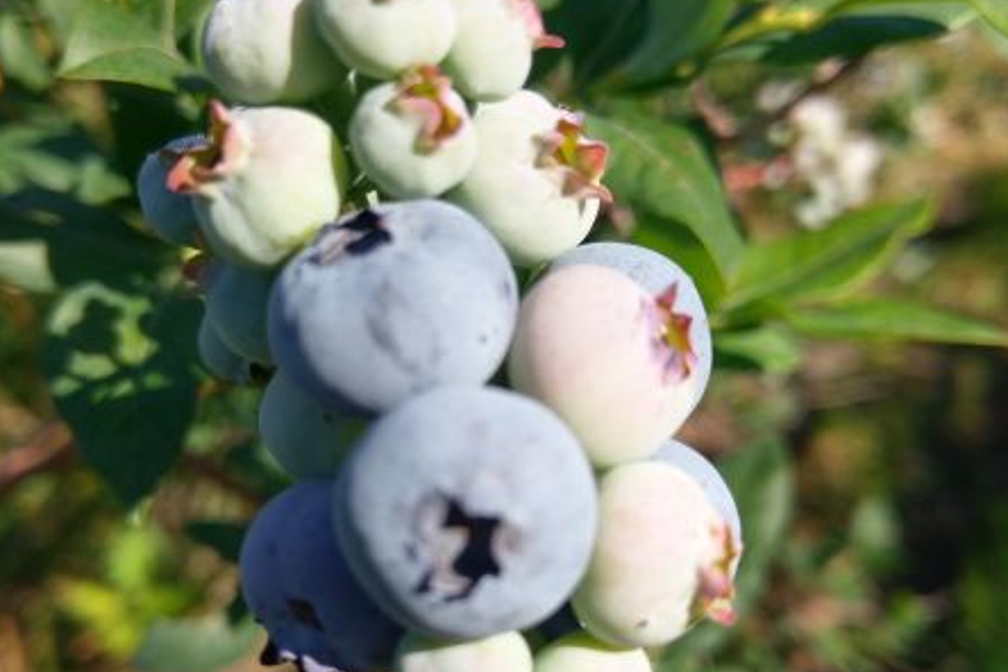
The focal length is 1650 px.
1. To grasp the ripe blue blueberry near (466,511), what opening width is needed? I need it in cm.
roughly 1.6cm
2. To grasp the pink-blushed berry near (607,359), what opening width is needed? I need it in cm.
roughly 1.3cm
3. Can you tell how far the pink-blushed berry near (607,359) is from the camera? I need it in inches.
roughly 4.1in
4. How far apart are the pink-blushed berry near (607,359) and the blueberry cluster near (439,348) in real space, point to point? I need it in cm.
roughly 1.1cm
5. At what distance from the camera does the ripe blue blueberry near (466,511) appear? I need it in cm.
roughly 9.9cm
